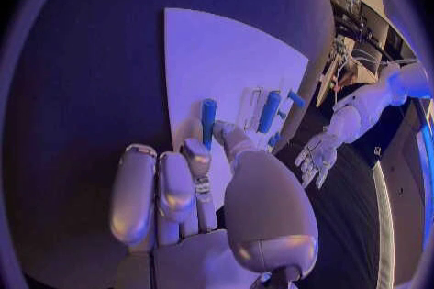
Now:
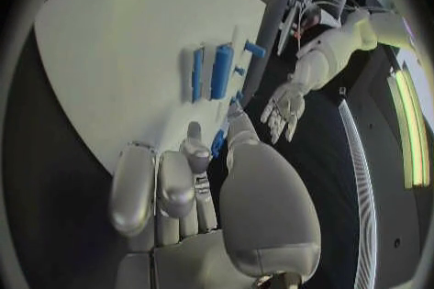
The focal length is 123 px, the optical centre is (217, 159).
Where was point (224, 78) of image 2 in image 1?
[270, 117]
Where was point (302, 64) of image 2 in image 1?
[337, 117]
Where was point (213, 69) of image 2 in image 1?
[263, 108]
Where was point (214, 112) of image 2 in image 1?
[257, 142]
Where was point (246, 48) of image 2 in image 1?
[289, 96]
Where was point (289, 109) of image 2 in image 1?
[321, 159]
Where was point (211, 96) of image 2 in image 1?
[258, 129]
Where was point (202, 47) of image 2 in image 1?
[259, 89]
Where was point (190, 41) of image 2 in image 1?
[251, 83]
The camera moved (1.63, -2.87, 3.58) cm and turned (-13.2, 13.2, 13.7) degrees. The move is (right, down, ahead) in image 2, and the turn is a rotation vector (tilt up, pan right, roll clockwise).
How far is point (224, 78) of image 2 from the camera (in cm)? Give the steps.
In image 1: (270, 117)
Lens distortion: too large to triangulate
Depth ≈ 15.5 cm
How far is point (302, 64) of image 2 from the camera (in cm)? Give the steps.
In image 1: (337, 117)
Lens distortion: too large to triangulate
Depth ≈ 27.5 cm
